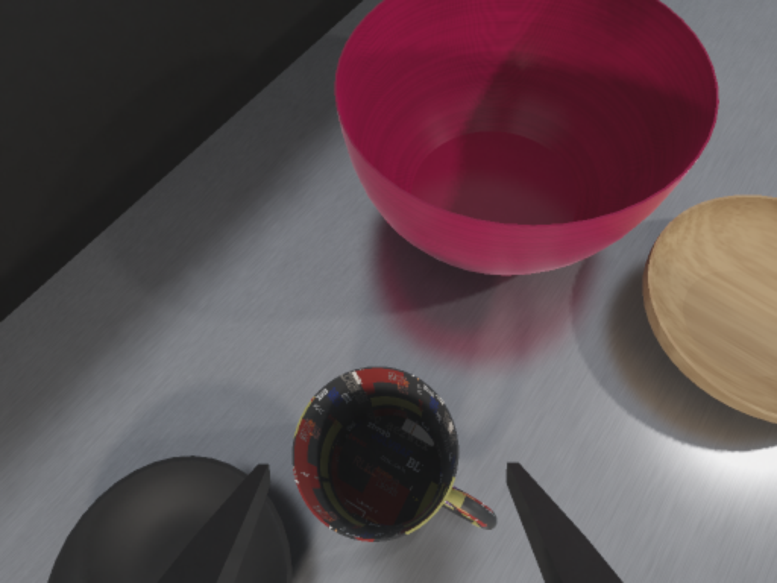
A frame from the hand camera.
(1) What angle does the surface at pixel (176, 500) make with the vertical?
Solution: Around 56°.
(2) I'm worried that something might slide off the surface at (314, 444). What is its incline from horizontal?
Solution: Around 88°.
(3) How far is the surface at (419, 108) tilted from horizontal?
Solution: Around 57°.
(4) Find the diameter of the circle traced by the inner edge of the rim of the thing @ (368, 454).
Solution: Around 85 mm.
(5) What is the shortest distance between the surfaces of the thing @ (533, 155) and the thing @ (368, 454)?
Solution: Around 91 mm.
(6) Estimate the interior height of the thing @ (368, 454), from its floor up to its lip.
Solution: Around 108 mm.
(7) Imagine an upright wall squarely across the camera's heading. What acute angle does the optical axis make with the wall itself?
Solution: Around 26°.
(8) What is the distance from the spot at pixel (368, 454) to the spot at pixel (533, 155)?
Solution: Around 314 mm.
